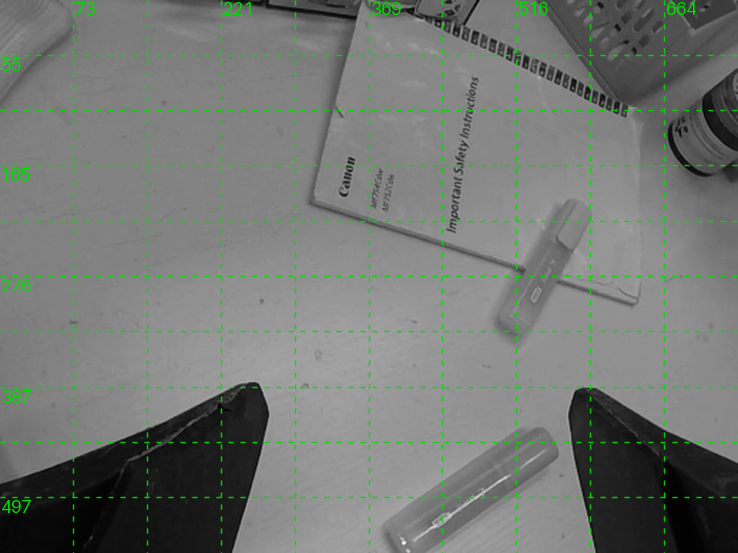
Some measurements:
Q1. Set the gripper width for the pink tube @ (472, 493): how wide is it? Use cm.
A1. 2.7 cm

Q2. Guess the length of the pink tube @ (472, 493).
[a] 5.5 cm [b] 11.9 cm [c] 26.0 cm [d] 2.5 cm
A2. [b] 11.9 cm

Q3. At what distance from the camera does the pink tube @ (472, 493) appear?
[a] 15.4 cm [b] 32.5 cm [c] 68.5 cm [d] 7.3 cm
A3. [b] 32.5 cm

